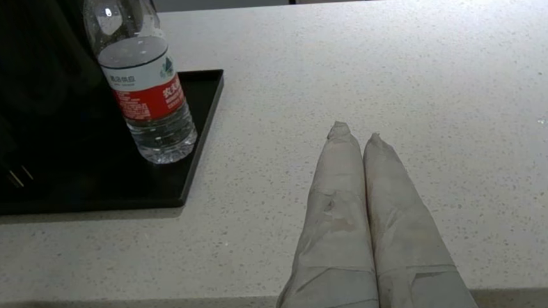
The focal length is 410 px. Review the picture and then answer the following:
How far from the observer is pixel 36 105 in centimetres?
46.7

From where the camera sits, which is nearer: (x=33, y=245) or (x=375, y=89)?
(x=33, y=245)

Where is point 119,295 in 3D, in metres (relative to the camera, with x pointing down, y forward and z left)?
(0.114, 0.337, 0.123)

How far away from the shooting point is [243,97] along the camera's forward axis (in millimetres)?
526

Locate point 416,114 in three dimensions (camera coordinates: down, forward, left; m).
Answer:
(-0.046, 0.458, -0.164)

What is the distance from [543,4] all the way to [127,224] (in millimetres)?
682

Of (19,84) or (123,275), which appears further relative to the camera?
(19,84)

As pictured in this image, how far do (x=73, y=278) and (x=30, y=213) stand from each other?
103 millimetres

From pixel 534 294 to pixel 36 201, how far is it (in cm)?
45.8

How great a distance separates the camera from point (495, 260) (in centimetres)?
30.7

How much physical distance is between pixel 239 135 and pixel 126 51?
0.473ft

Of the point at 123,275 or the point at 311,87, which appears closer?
the point at 123,275

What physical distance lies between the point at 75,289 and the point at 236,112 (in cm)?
25.2

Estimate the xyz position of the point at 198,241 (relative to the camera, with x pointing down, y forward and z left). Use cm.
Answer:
(7.7, 36.3, 6.5)

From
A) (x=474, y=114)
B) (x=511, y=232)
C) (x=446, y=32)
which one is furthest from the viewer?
(x=446, y=32)

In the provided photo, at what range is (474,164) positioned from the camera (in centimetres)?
38.7

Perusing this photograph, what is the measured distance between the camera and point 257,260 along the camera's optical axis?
1.114ft

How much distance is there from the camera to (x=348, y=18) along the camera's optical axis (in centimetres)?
65.5

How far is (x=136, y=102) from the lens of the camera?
404 millimetres

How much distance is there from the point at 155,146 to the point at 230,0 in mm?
1748

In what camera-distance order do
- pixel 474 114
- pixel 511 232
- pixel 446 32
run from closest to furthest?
pixel 511 232
pixel 474 114
pixel 446 32

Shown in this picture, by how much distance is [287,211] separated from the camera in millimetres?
373

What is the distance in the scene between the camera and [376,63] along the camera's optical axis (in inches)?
21.65
